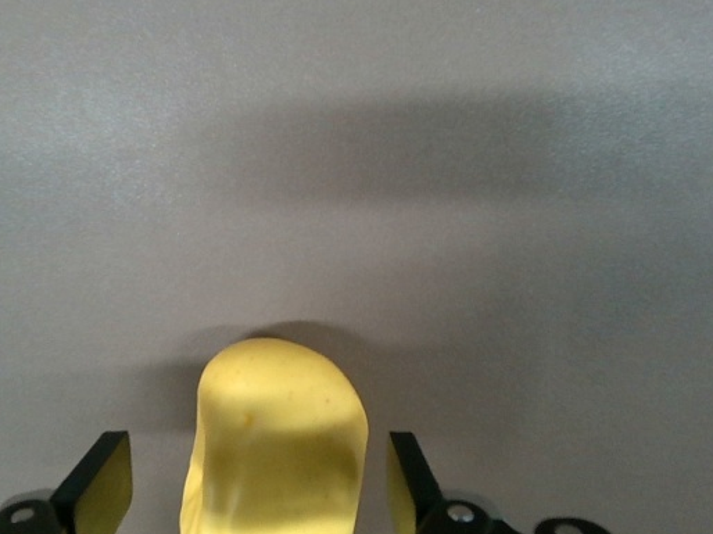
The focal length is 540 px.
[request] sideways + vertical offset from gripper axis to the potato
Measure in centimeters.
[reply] Right by 0.5 cm, up by 0.4 cm
